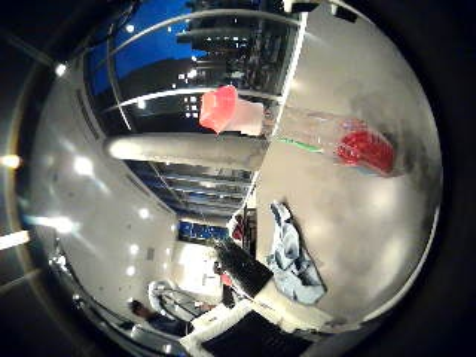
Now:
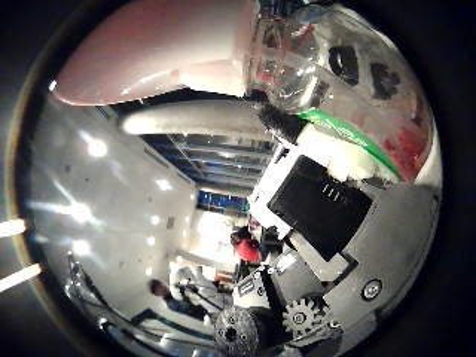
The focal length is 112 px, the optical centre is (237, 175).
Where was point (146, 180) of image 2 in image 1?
[126, 206]
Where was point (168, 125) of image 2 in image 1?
[152, 153]
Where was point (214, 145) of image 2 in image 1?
[196, 174]
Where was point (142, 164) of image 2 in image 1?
[123, 189]
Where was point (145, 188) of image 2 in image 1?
[125, 213]
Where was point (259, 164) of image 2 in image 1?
[239, 193]
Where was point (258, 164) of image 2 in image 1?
[238, 193]
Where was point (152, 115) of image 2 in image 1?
[137, 142]
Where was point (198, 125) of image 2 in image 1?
[180, 155]
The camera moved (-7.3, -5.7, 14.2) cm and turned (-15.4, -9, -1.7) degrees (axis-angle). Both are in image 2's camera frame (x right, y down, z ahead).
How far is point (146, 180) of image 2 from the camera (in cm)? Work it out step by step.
In image 1: (126, 206)
Lens distortion: too large to triangulate
Depth ≈ 319.2 cm
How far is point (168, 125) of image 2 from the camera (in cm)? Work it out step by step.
In image 1: (152, 153)
Lens distortion: too large to triangulate
Depth ≈ 164.7 cm
